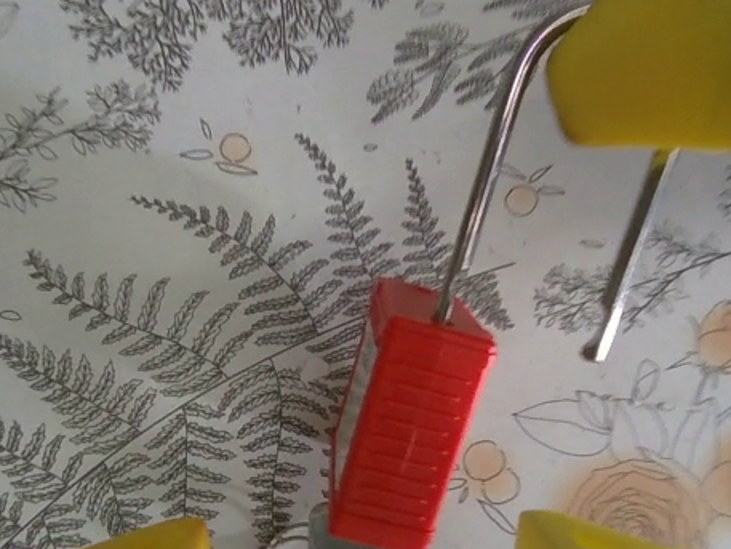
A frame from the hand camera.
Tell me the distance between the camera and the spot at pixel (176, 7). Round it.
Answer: 16 centimeters.
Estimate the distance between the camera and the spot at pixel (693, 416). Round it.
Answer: 16 centimeters.
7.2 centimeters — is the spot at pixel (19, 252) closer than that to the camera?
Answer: No.
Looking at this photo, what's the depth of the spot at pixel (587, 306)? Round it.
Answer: 16 centimeters.
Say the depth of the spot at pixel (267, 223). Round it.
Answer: 16 centimeters.
